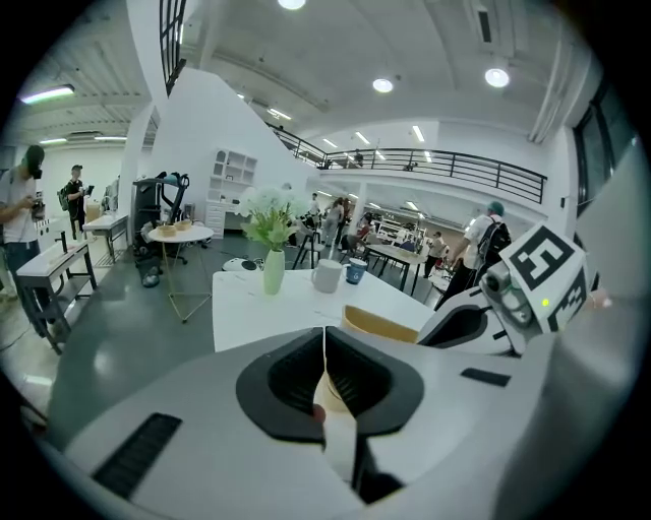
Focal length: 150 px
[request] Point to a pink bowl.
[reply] pink bowl not found
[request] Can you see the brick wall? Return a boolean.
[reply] false
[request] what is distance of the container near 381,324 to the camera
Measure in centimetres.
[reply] 25
